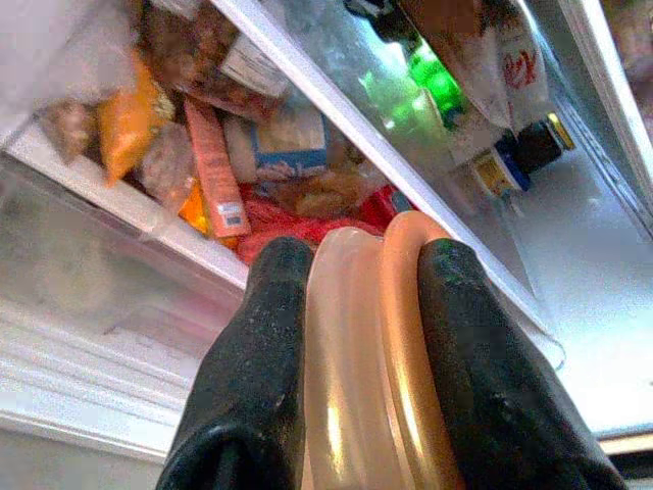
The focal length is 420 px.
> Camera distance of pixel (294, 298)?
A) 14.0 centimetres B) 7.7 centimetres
B
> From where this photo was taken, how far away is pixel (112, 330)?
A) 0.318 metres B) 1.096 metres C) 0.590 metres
C
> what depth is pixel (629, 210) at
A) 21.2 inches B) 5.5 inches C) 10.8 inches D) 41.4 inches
A
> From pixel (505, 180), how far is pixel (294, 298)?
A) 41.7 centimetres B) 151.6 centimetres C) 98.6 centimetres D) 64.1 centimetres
D
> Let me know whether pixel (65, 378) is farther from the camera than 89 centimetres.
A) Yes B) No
B
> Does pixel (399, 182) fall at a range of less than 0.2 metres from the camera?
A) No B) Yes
A
